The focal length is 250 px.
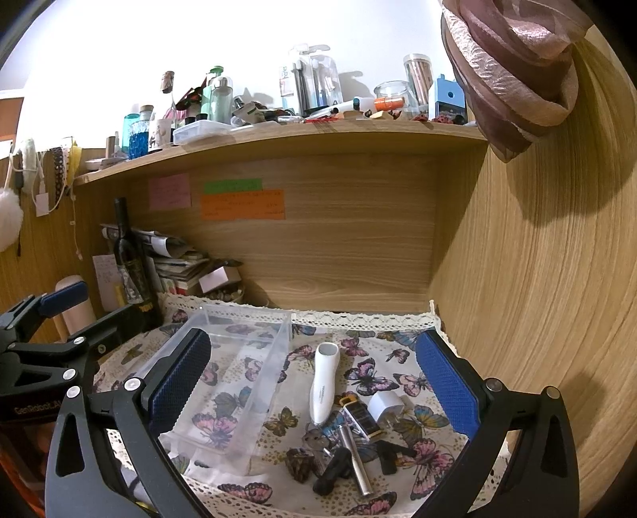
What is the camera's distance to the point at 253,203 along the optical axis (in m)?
0.507

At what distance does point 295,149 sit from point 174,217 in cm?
37.2

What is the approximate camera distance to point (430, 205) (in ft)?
1.462

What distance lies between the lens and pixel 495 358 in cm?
20.6

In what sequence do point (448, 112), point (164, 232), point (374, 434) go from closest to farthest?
point (374, 434) < point (448, 112) < point (164, 232)

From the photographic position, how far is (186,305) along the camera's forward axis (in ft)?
1.577

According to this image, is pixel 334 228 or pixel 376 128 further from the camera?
pixel 334 228

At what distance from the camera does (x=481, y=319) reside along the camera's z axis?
25.3 centimetres

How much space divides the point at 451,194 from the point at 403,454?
1.288 ft

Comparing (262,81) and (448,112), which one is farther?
(262,81)

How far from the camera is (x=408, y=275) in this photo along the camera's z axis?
0.500 metres

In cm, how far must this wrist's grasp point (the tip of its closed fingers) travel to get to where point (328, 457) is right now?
19.4

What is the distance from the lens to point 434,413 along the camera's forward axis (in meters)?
0.249

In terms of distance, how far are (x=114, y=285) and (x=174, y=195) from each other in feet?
0.877

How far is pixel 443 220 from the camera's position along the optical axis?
40.7 cm

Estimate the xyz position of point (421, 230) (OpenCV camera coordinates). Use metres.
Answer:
(0.224, -0.069, 0.466)

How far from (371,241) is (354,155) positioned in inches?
7.02

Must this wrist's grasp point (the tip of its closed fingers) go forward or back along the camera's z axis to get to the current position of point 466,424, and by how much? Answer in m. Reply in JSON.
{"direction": "back", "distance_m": 0.072}

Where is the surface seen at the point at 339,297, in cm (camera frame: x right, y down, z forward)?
(5.9, 7.4, 54.2)

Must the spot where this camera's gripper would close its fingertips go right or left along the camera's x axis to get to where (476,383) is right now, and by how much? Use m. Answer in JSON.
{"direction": "right", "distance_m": 0.057}

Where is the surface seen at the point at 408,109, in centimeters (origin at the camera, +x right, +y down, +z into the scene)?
(13.4, -21.5, 27.3)

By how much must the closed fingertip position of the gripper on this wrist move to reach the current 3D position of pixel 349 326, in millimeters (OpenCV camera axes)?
(70, 82, 326)

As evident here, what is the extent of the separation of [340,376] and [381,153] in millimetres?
392

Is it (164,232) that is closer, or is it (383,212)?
(383,212)

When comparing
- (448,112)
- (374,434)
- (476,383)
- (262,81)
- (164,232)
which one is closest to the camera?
(476,383)

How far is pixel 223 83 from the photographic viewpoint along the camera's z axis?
33.4 cm

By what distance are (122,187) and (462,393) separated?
0.767 metres
